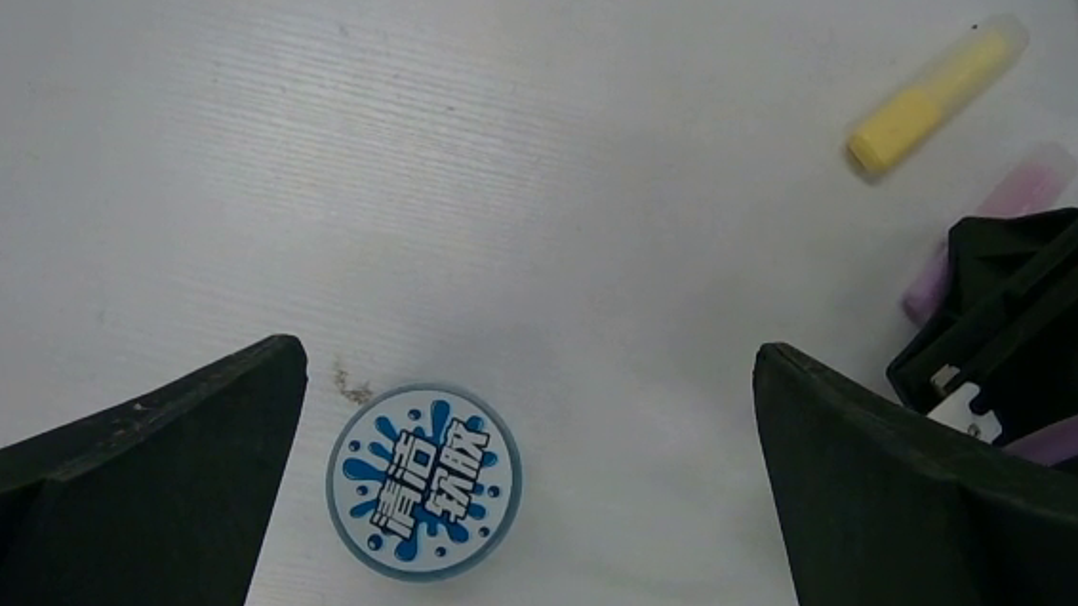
**What would you say the width of the yellow marker is (millimetres)? No need to be exact. Digits only.**
26

**I want to know how far the yellow marker is from the camera. (in millimetres) No need to be exact. Digits only.**
361

